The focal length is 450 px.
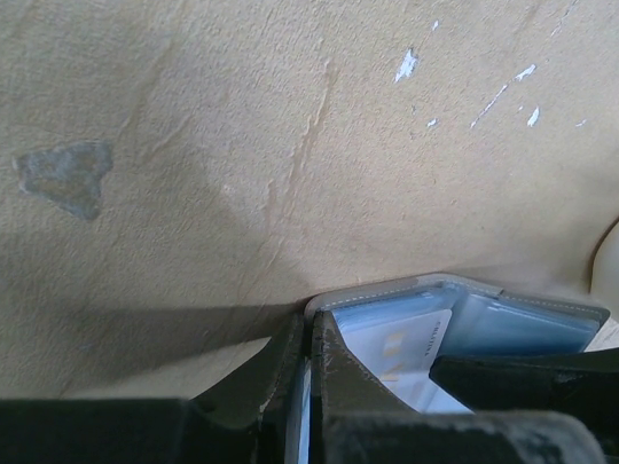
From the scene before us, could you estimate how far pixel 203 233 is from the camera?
0.372 feet

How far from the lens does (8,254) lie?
92mm

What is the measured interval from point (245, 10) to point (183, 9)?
0.012 m

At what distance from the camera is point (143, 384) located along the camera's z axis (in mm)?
130

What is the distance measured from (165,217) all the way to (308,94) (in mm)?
45

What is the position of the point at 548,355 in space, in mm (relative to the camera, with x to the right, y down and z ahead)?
(101, 52, 180)

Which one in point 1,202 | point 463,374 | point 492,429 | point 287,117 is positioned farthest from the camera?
point 463,374

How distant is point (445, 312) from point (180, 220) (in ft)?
0.382

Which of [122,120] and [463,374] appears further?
[463,374]

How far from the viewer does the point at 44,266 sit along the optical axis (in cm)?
9.7

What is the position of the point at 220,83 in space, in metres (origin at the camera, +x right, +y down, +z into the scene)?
(-0.019, -0.031, 0.096)

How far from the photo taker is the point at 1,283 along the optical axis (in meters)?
0.094

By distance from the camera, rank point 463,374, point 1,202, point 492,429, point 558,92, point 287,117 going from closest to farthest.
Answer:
point 492,429 < point 1,202 < point 287,117 < point 558,92 < point 463,374

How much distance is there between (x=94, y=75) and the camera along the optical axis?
8.3cm

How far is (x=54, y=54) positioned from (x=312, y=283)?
0.093m

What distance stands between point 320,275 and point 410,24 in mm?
77

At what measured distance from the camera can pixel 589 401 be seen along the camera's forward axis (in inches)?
6.68

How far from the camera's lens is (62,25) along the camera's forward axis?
77 mm

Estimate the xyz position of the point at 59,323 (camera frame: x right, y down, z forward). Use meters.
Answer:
(-0.058, 0.021, 0.106)

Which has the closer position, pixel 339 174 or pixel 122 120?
pixel 122 120

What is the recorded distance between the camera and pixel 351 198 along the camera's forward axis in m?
0.134

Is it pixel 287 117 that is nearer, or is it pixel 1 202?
pixel 1 202

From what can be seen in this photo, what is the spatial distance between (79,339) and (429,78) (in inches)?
4.52
